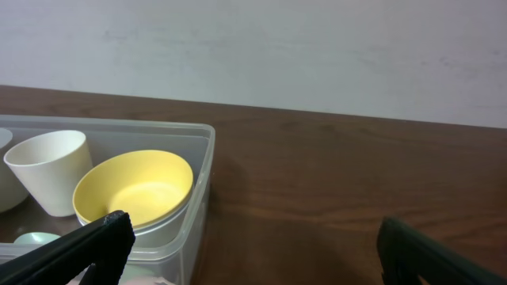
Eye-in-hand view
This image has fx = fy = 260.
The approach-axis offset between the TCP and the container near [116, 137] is 219 mm.
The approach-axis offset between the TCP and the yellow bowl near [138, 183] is 202 mm.
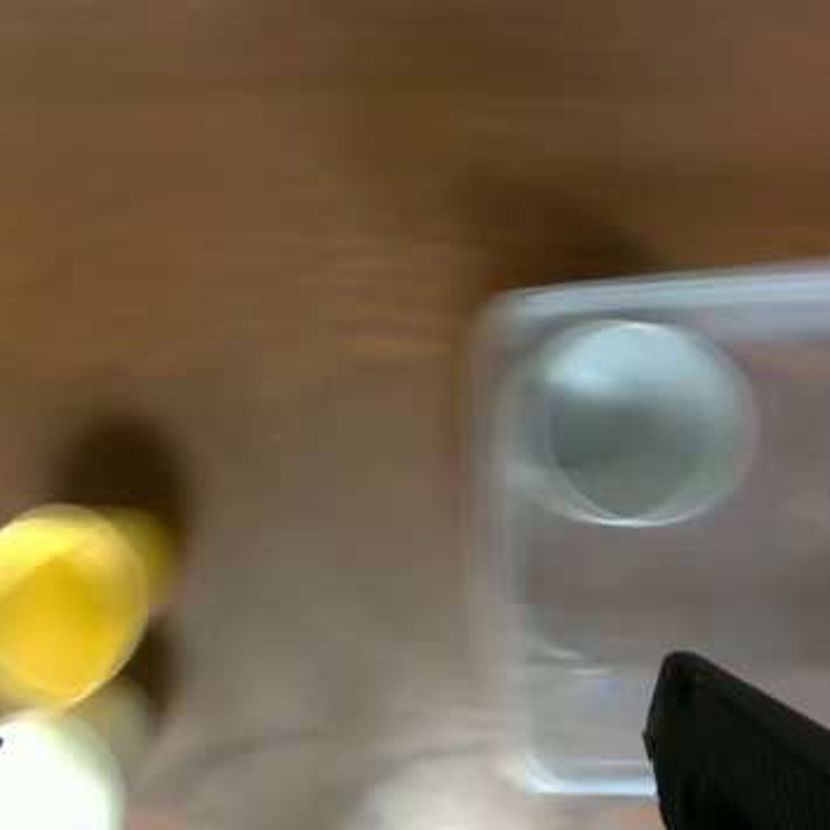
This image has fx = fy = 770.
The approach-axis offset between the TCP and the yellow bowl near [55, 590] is 188 mm.
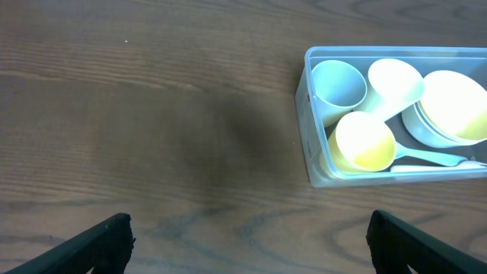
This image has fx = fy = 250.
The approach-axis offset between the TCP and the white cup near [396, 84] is 263 mm.
